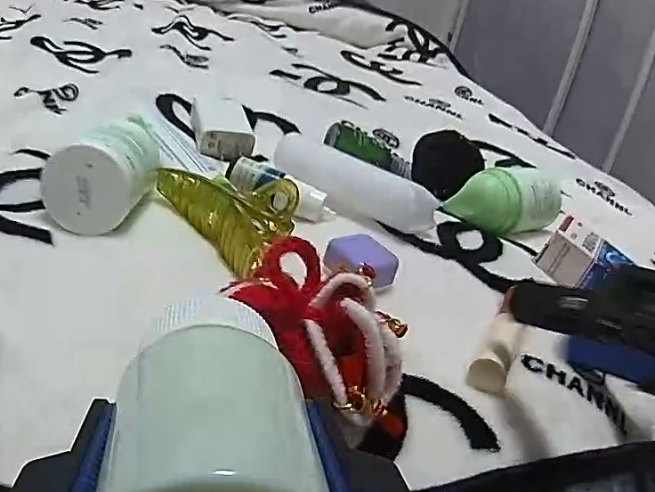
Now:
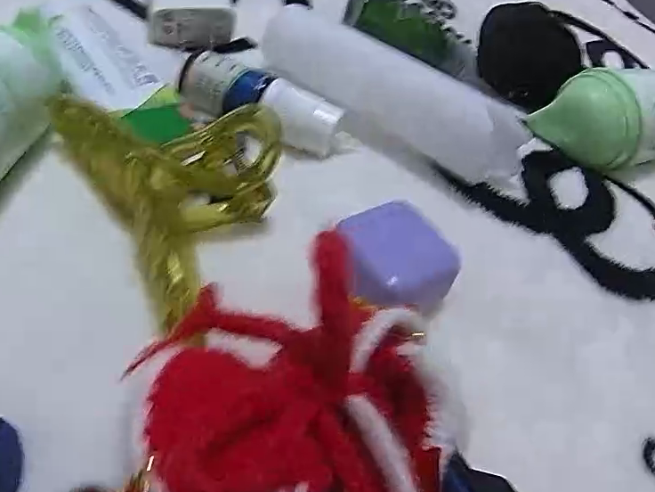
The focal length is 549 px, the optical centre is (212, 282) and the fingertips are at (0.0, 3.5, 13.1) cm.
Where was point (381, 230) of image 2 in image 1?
[353, 244]
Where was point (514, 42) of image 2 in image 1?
[438, 157]
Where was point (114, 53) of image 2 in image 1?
[187, 152]
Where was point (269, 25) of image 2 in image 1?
[277, 146]
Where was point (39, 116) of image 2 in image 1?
[153, 178]
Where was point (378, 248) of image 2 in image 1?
[352, 251]
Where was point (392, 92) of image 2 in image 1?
[356, 185]
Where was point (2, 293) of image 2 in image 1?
[145, 260]
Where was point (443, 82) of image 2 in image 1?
[387, 177]
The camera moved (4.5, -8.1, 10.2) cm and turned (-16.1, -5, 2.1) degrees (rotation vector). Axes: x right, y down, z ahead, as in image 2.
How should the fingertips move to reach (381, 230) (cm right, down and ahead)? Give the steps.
Same point in image 1: (353, 244)
Lens distortion: small
Without the rotation = (353, 244) rotated by (16.1, 5, -2.1) degrees = (412, 71)
Parallax in y = 71 - 230 = -159 px
Pixels from centre = 71 - 282 = -211 px
Depth = (focal length * move down - pixels from centre * move ahead) / parallax = (549 * (-8.1) - (-211) * 10.2) / (-159) = (-4446.9 - (-2152.2)) / (-159) = -2294.7 / (-159) = 14.4 cm
Right of the camera = (x - centre x) * depth / focal length = (381 - 212) * 14.4 / 549 = 4.4 cm
Down from the camera = (y - centre y) * depth / focal length = (230 - 282) * 14.4 / 549 = -1.4 cm
From the fingertips = (right, down, depth) - fingertips = (4.4, -1.4, 14.4) - (0.0, 3.5, 13.1) = (4.4, -4.9, 1.3) cm
If I closed now, would that point be between the fingertips? no
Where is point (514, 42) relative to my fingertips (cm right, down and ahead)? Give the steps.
Same point in image 1: (438, 157)
Lens distortion: too large to triangulate
Depth by eye: about 20.4 cm
Right of the camera: about 13.7 cm
Down from the camera: about -10.9 cm
From the fingertips = (right, down, depth) - fingertips = (13.7, -10.9, 20.4) - (0.0, 3.5, 13.1) = (13.7, -14.4, 7.3) cm
If I closed now, would that point be between the fingertips? no
